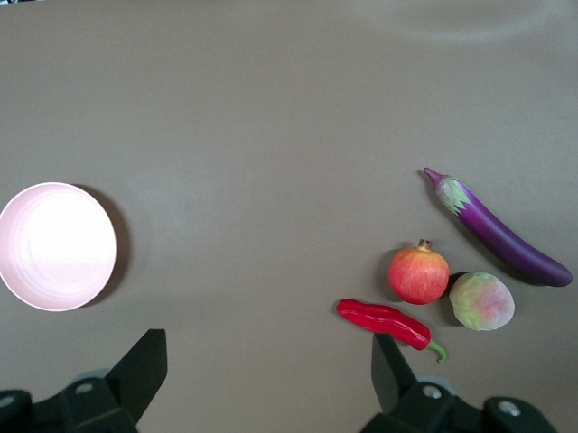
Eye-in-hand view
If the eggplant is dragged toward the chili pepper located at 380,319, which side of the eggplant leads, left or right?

left

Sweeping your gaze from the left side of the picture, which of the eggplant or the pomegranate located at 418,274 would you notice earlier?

the pomegranate

